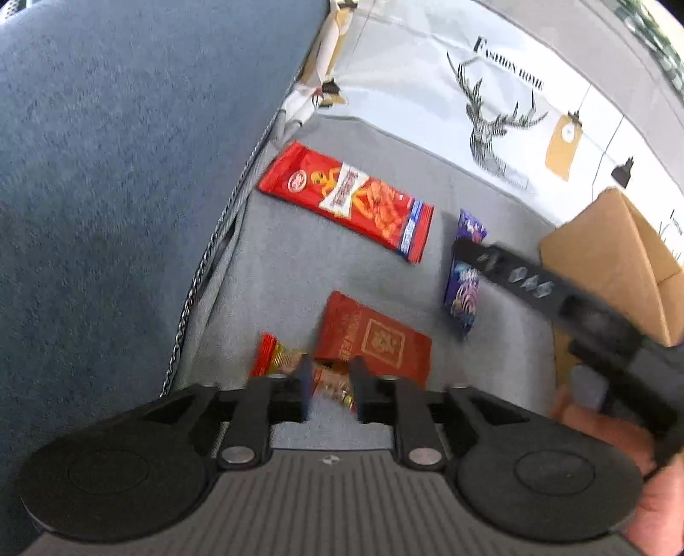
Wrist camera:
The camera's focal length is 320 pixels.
Query: Along the viewing direction, how far away is the spot at pixel <384, 330>? Use millimetres. Number only.
Result: 208
Query: How far away from the viewer does the spot at pixel <374, 57> sit? Use millimetres. Number only.
Result: 350
Query: How far into the scene is the spot at pixel <496, 74>, counting from the camera? Use millimetres. Number only.
Result: 344
Query: how far the spot at pixel <150, 97> from the spot at pixel <438, 289>
Use millimetres. Number only.
Result: 231
Query: Checking: how far is the spot at pixel <549, 61> from my camera right now? Use millimetres. Number only.
Result: 310
Query: From the spot at pixel <200, 299>, how far is the spot at pixel <549, 61>? Use millimetres. Number only.
Result: 558
Query: Which has more distance from the camera: the spot at pixel <438, 289> or the spot at pixel <200, 299>?
Result: spot at pixel <438, 289>
Query: Please tell me the depth of the spot at pixel <150, 97> as seen from the camera. Use millimetres. Number only.
Result: 77
